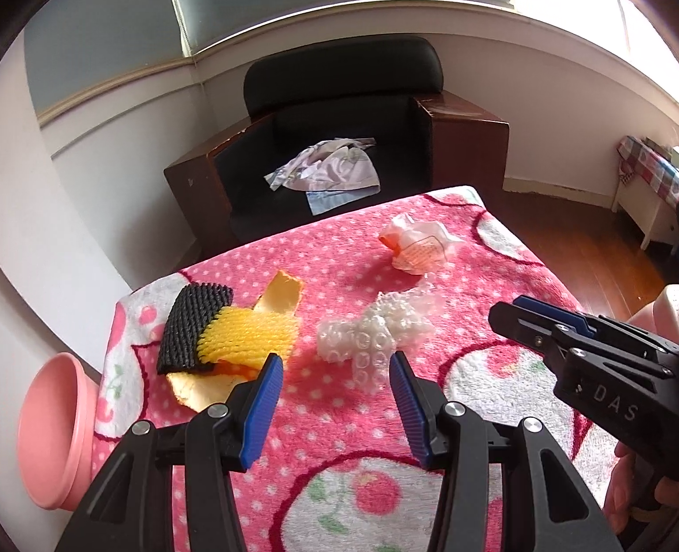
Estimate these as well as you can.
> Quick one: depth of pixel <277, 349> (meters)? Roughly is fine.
0.19
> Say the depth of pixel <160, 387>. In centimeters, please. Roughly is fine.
20
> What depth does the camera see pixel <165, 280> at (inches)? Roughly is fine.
12
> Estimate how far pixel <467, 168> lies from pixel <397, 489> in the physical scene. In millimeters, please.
609
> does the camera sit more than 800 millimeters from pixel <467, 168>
No
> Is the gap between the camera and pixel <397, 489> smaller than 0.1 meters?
No
